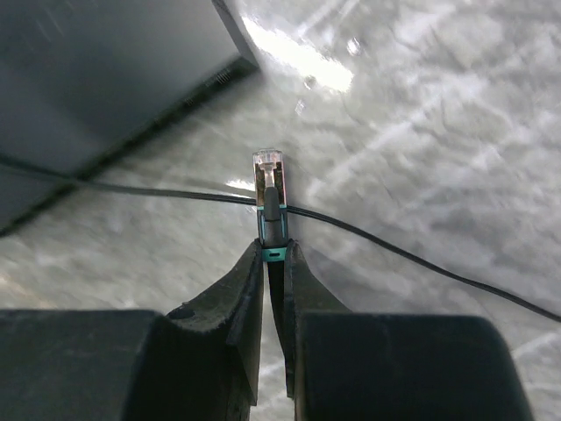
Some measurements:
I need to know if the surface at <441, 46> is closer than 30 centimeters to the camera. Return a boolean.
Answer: True
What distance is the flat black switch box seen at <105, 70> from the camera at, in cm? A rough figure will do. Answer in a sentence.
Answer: Relative to the camera, the flat black switch box seen at <105, 70> sits at a depth of 13 centimeters.
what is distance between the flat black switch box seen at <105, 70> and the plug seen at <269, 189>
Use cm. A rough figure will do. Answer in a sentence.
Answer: In the real scene, the flat black switch box seen at <105, 70> and the plug seen at <269, 189> are separated by 8 centimeters, point to point.
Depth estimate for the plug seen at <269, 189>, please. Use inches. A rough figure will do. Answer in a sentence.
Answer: Relative to the camera, the plug seen at <269, 189> sits at a depth of 5 inches.
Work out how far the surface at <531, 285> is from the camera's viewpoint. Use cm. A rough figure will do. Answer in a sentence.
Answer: Relative to the camera, the surface at <531, 285> sits at a depth of 14 centimeters.
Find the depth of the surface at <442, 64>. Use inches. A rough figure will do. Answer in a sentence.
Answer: From the viewpoint of this photo, the surface at <442, 64> is 5 inches away.
